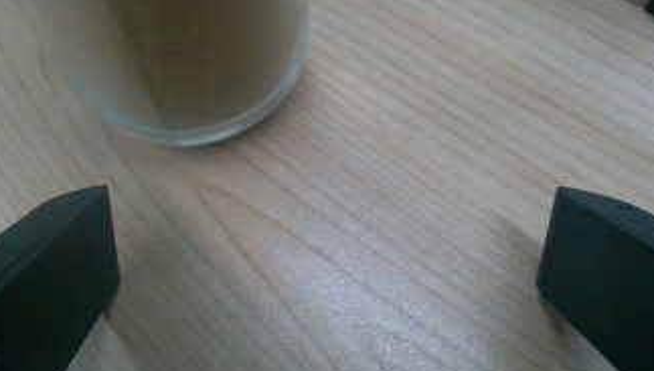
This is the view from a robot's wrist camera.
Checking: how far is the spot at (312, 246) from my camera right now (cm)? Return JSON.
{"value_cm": 10.7}
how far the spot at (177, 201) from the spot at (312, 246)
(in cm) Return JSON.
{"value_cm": 3.6}
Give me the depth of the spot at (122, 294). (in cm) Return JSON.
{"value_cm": 9.9}
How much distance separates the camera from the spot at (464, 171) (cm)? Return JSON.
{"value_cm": 11.8}
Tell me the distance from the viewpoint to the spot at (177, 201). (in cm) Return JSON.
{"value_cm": 10.9}
